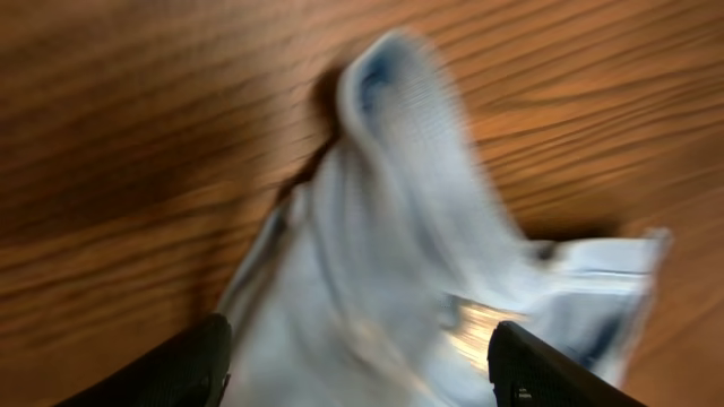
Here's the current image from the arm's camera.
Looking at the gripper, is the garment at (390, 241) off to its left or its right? Aligning the TCP with the garment requires a shift to the right.
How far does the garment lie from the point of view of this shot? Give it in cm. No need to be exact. The distance between the lens and the garment is 15 cm.
